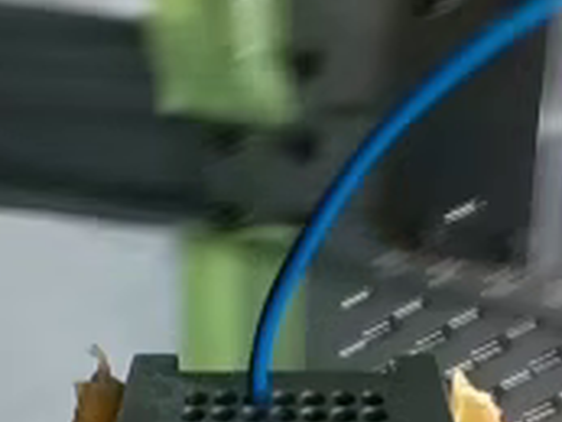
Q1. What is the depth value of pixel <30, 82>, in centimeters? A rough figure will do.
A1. around 39 cm

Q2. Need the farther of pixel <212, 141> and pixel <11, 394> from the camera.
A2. pixel <11, 394>

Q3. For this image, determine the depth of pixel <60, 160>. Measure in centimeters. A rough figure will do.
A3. around 39 cm

